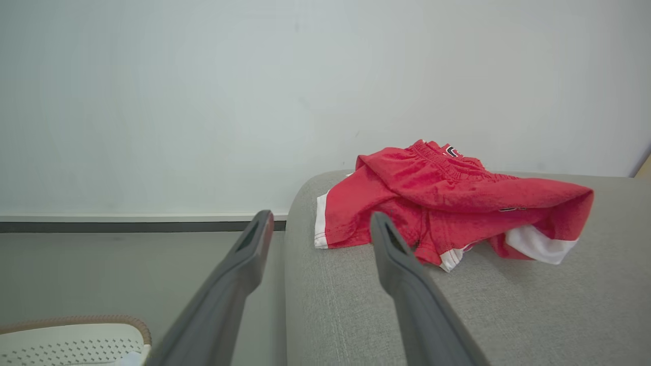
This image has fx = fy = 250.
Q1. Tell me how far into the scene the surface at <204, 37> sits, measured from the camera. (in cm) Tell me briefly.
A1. The surface at <204, 37> sits about 54.6 cm away.

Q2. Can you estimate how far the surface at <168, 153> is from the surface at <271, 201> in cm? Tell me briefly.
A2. It's about 31.0 cm.

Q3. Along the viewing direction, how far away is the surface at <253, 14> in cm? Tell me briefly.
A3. It's 53.6 cm away.

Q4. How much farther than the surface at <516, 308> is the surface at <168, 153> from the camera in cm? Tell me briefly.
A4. by 44.3 cm

